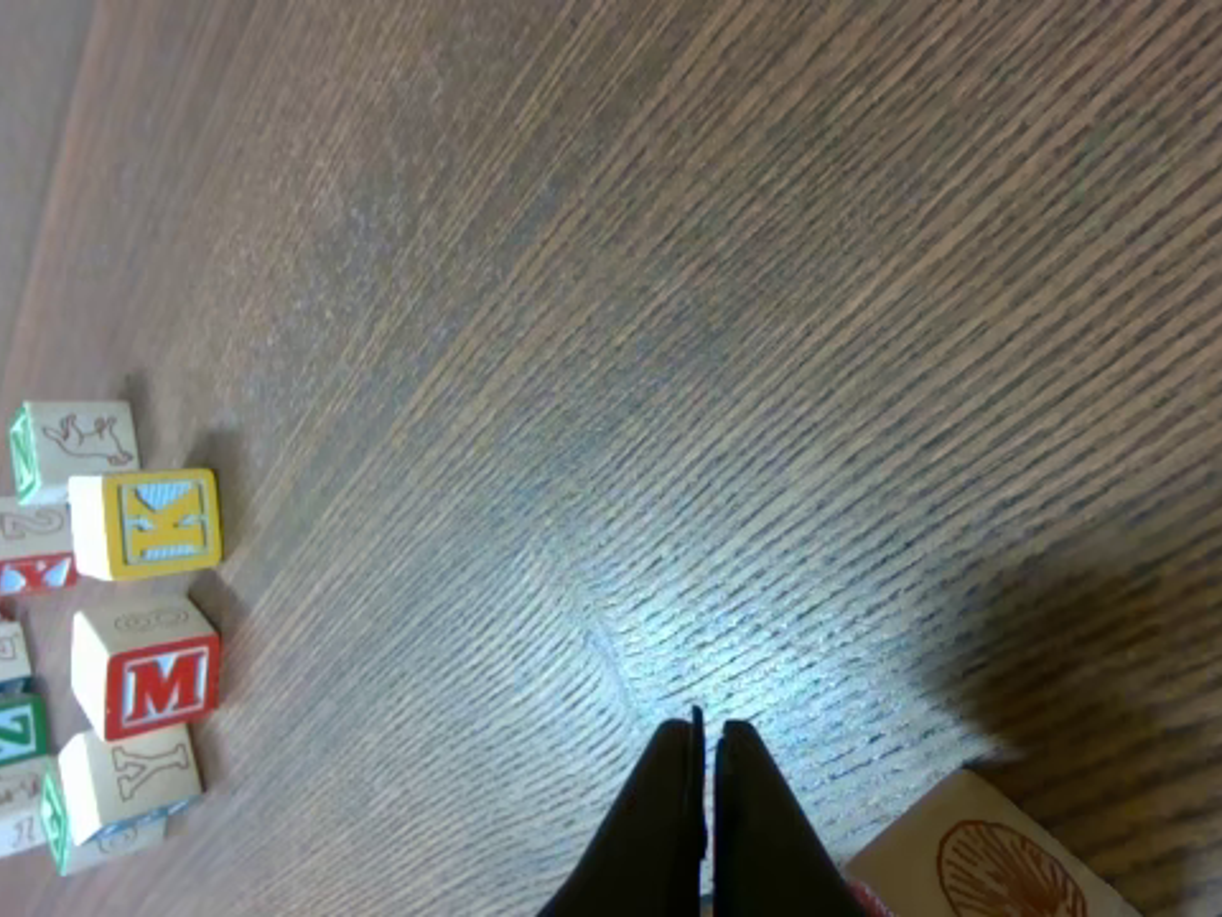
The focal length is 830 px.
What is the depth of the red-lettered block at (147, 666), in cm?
24.9
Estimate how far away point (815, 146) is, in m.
0.113
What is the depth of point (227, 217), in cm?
23.3
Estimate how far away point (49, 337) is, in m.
0.351
